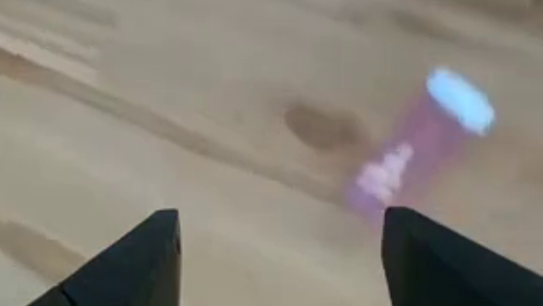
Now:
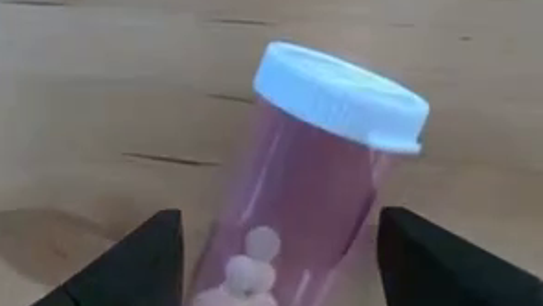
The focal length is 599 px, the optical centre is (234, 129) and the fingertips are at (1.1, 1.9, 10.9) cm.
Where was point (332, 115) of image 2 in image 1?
[453, 108]
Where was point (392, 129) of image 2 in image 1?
[474, 123]
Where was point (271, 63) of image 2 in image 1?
[435, 77]
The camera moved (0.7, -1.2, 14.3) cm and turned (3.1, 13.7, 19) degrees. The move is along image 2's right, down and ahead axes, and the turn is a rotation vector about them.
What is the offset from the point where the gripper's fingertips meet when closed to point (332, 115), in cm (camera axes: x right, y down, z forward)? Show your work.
Match in image 1: (453, 108)
Lens distortion: small
With the camera's turn undone = (453, 108) rotated by (-3.1, -13.7, -19) degrees = (291, 97)
Parallax in x = 291 − 332 = -41 px
Pixels from centre = 291 − 234 = 57 px
Depth = (focal length × move right − pixels from centre × move ahead) ÷ parallax = (599 × 0.7 − 57 × 14.3) ÷ (-41) = (419.3 − 815.1) ÷ (-41) = -395.8 ÷ (-41) = 9.7 cm
Right of the camera = (x − centre x) × depth ÷ focal length = (332 − 234) × 9.7 ÷ 599 = 1.6 cm
Down from the camera = (y − centre y) × depth ÷ focal length = (115 − 129) × 9.7 ÷ 599 = -0.2 cm
Offset = (right, down, depth) − fingertips = (1.6, -0.2, 9.7) − (1.1, 1.9, 10.9) = (0.5, -2.1, -1.2) cm
If I closed now, would that point be between the fingertips? no
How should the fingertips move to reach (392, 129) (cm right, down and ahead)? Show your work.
Match in image 1: (474, 123)
Lens distortion: small
With the camera's turn undone = (474, 123) rotated by (-3.1, -13.7, -19) degrees = (313, 104)
Parallax in x = 313 − 392 = -79 px
Pixels from centre = 313 − 234 = 79 px
Depth = (focal length × move right − pixels from centre × move ahead) ÷ parallax = (599 × 0.7 − 79 × 14.3) ÷ (-79) = (419.3 − 1129.7) ÷ (-79) = -710.4 ÷ (-79) = 9.0 cm
Right of the camera = (x − centre x) × depth ÷ focal length = (392 − 234) × 9.0 ÷ 599 = 2.4 cm
Down from the camera = (y − centre y) × depth ÷ focal length = (129 − 129) × 9.0 ÷ 599 = 0.0 cm
Offset = (right, down, depth) − fingertips = (2.4, 0.0, 9.0) − (1.1, 1.9, 10.9) = (1.3, -1.9, -1.9) cm
If I closed now, would that point be between the fingertips? no
